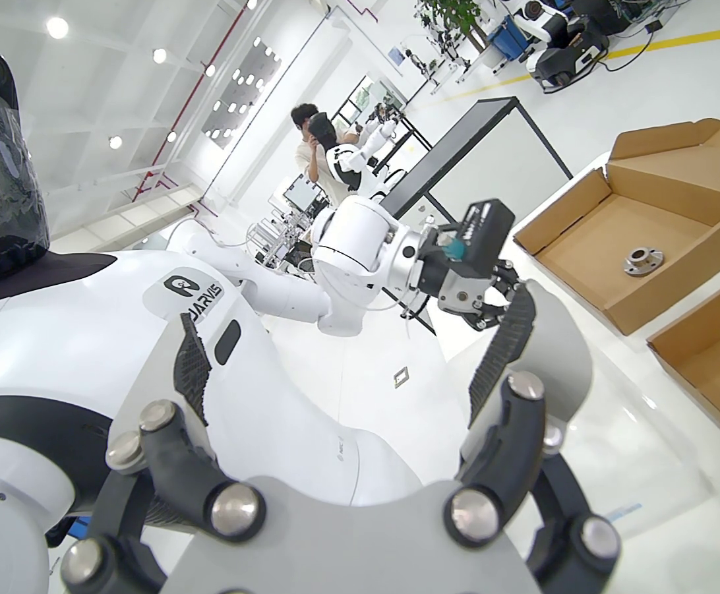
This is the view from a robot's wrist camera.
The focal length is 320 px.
Need the closer of pixel (x=618, y=507) and pixel (x=124, y=217) to the camera. Answer: pixel (x=618, y=507)
How far are pixel (x=595, y=464) and pixel (x=449, y=96) from each other? I need it in feet. Answer: 16.4
how far between pixel (x=111, y=86) and pixel (x=618, y=507)
I need it in feet. Answer: 18.2
Which is the closer of the two, pixel (x=561, y=167) or pixel (x=111, y=86)? Answer: pixel (x=561, y=167)
Camera distance of pixel (x=449, y=96)? I need it in feet. Answer: 14.1
Calculate the distance from pixel (x=124, y=217) to pixel (x=337, y=408). I need it in feet. Answer: 15.4
How far is pixel (x=595, y=464) from where the picture was taken? I need it in feet. Answer: 1.2
Estimate the distance between the camera and pixel (x=337, y=408). I need it in feet. Answer: 7.8
